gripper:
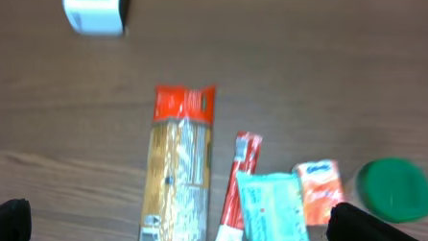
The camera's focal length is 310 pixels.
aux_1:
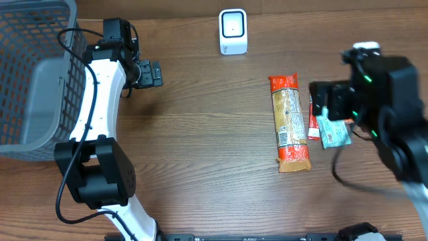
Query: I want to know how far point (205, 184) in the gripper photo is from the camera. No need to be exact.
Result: 39 cm.
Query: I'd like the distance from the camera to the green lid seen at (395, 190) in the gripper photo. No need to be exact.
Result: 34 cm.
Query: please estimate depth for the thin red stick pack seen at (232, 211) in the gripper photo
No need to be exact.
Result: 40 cm.
